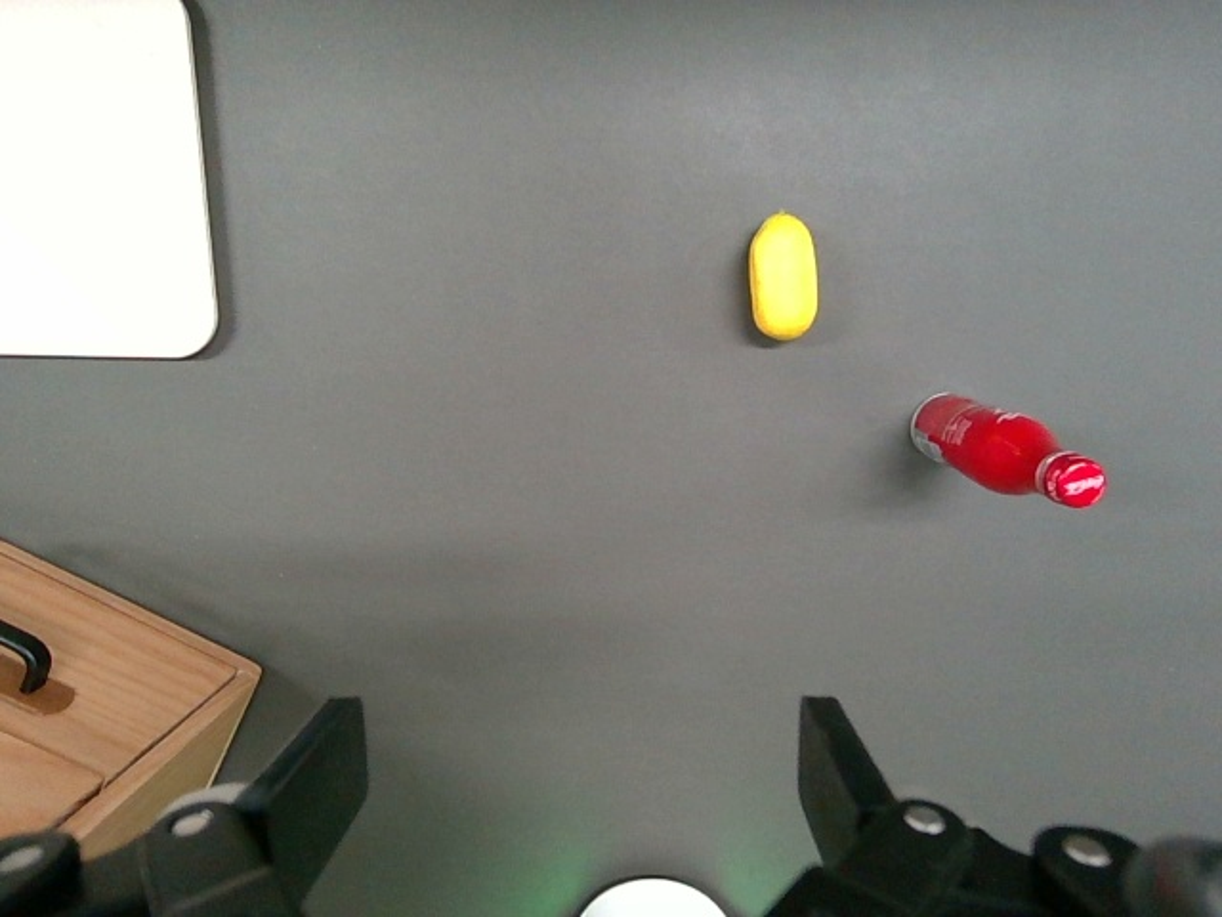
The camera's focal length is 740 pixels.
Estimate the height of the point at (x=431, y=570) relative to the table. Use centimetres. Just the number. 0.0
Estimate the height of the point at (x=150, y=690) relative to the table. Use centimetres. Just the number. 7.9
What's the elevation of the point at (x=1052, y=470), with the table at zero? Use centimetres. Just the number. 17.6
